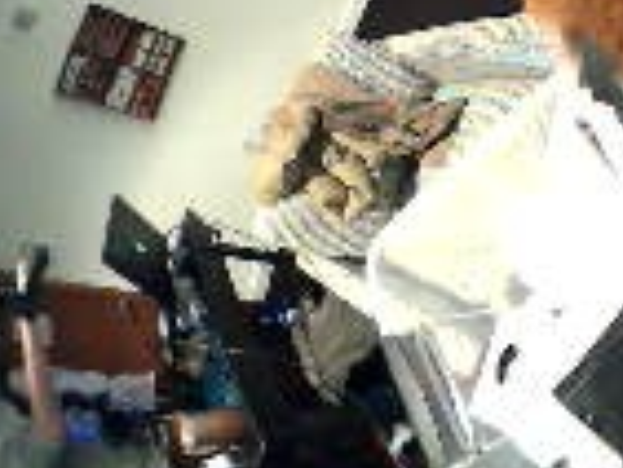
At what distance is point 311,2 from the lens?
7.371 ft

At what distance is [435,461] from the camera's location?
0.703 feet

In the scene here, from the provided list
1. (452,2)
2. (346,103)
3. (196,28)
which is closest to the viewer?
(346,103)

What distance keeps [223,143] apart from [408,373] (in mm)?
2316

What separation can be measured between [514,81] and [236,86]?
6.425 ft

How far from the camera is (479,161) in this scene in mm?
232

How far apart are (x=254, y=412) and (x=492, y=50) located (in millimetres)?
968

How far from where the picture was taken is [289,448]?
26.72 inches

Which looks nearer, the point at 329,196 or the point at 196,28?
the point at 329,196

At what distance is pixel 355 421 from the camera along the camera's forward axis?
0.72m

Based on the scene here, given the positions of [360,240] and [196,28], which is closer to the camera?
[360,240]

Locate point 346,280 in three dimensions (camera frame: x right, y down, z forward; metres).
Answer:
(0.090, 0.124, 0.902)

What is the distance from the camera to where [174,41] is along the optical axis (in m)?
1.94

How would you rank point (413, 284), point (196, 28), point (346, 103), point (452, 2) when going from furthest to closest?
point (196, 28)
point (452, 2)
point (346, 103)
point (413, 284)

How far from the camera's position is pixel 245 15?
2105 mm

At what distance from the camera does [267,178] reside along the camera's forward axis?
85.1 centimetres

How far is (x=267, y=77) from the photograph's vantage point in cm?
231.6

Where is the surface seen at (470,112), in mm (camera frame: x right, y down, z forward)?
(426, -350, 825)

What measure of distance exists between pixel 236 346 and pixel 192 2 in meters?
2.14

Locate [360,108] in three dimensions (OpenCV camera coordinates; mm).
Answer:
(114, -335, 860)

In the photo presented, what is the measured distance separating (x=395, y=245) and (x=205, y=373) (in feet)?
2.98

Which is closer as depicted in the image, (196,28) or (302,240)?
(302,240)

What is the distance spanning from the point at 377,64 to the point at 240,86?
159.0 centimetres
